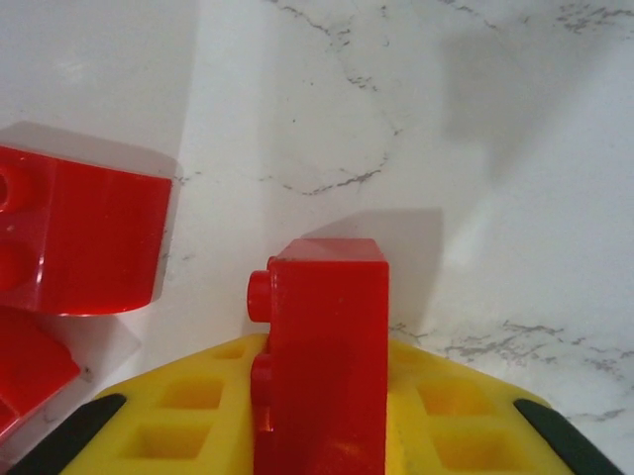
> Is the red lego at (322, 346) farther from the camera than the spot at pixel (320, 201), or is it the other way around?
The spot at pixel (320, 201).
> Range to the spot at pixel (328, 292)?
0.064 m.
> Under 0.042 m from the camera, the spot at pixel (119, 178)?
No.
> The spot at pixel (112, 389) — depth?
0.067 m.
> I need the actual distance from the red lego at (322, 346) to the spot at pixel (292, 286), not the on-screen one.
0.011 m.
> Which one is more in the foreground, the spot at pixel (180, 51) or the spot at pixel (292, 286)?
The spot at pixel (292, 286).
